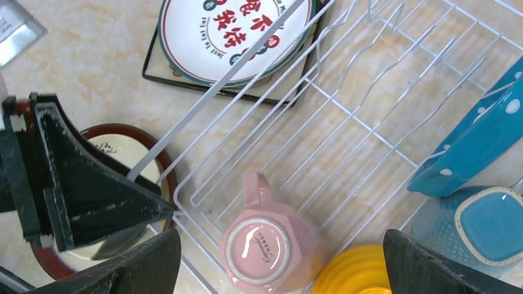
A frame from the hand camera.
side offset the plate at (209,29) (mm):
left 100
the plate at (209,29) depth value (mm):
432
tool tip to the pink cup along axis (mm):
46
side offset the pink cup (mm):
left 9
